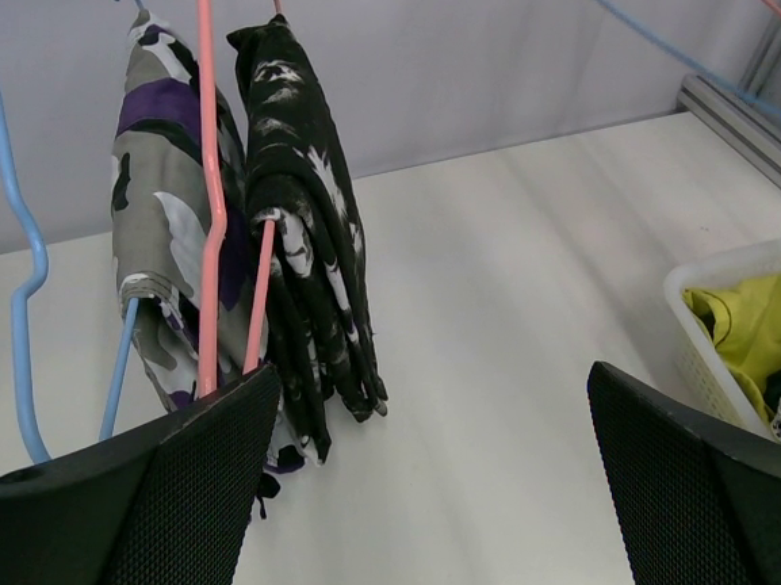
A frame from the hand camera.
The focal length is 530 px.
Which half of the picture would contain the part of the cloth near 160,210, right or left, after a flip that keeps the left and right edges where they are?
left
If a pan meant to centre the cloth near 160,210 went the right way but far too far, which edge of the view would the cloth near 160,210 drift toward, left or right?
right
